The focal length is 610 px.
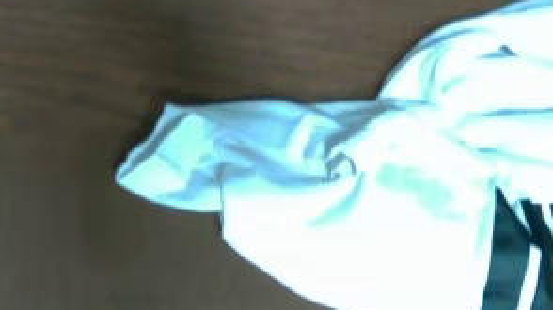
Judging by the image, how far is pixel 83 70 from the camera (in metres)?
0.355

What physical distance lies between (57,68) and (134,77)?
4.4 cm

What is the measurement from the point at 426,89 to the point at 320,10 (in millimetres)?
87

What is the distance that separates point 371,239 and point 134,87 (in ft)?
0.534

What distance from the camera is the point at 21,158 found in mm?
331

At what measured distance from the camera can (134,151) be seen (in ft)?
1.123

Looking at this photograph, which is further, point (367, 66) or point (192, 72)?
point (367, 66)

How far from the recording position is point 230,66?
379 millimetres

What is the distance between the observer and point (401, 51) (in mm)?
412

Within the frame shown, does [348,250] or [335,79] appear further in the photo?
[335,79]

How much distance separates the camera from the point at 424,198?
35.4cm

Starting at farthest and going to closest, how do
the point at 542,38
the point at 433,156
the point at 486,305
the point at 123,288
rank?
the point at 542,38 > the point at 433,156 > the point at 486,305 > the point at 123,288

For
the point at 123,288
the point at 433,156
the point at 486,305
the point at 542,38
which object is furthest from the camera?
the point at 542,38

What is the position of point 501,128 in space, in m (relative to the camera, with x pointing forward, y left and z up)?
(0.408, -0.148, 0.018)

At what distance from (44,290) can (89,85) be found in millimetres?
118

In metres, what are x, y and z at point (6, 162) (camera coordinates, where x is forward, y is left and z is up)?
(0.329, 0.148, -0.004)

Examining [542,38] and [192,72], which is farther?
[542,38]

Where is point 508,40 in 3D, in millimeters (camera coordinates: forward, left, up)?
(433, -163, 81)

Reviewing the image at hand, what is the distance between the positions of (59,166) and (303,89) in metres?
0.154

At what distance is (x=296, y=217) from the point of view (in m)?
0.334

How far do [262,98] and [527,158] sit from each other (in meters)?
0.180

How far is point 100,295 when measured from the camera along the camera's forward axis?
12.57 inches

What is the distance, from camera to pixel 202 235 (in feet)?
1.121
